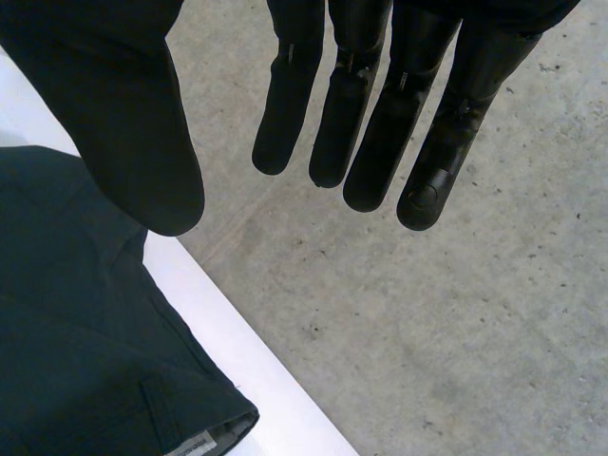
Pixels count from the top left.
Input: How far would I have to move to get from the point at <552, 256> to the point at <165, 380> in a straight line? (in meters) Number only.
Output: 0.486
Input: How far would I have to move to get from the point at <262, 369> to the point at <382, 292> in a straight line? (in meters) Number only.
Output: 0.206
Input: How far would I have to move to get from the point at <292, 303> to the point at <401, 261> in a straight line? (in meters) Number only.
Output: 0.179
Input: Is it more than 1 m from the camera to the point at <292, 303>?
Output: no
